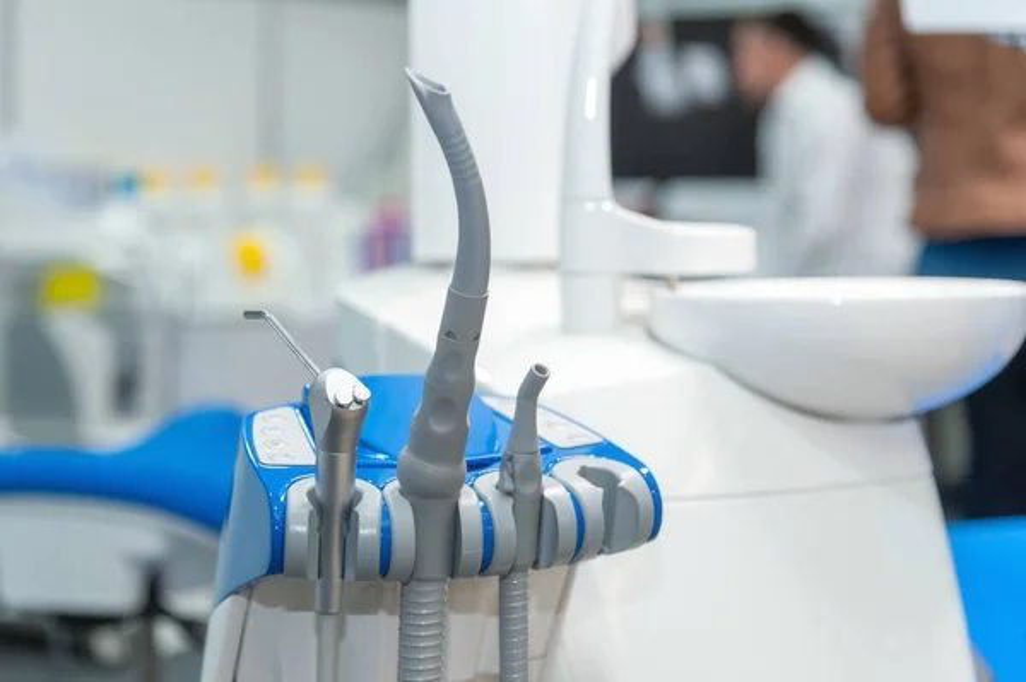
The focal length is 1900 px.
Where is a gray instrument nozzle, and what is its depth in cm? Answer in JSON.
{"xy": [452, 352], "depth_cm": 89.4}
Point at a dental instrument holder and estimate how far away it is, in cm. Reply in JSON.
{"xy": [383, 513], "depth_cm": 90.3}
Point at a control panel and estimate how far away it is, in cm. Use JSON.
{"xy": [283, 438], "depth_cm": 94.6}
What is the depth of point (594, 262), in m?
1.108
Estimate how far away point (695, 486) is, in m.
1.046
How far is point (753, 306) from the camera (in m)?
1.040
